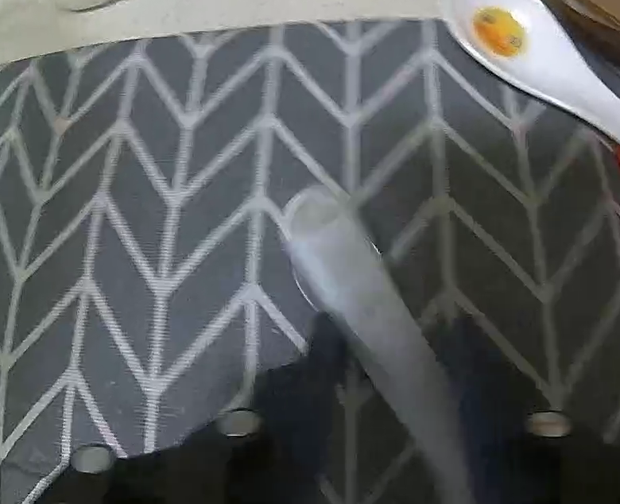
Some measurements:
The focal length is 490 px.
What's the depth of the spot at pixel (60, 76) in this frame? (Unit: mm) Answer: 174 mm.
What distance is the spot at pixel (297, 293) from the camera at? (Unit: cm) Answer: 13.2 cm.
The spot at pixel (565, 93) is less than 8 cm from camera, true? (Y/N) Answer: N.
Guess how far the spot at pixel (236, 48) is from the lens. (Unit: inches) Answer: 6.5 in.
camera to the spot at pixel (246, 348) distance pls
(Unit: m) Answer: 0.128 m.
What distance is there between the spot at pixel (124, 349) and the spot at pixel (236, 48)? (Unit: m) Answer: 0.109 m.
